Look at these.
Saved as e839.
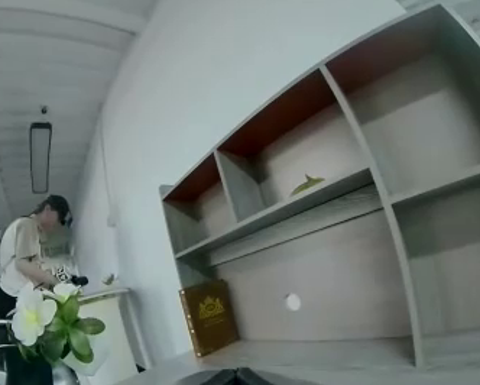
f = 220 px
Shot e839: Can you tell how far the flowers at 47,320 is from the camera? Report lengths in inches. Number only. 6.4
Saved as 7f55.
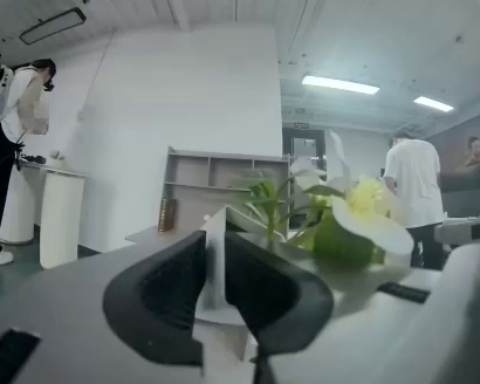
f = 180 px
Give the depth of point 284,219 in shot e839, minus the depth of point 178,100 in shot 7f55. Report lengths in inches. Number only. -30.9
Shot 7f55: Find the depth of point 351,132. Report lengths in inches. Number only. 159.6
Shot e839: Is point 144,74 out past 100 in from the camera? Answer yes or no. No
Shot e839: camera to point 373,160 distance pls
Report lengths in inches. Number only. 12.9
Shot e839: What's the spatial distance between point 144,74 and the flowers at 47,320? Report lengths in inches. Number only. 59.6
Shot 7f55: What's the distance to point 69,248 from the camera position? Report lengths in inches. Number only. 38.1
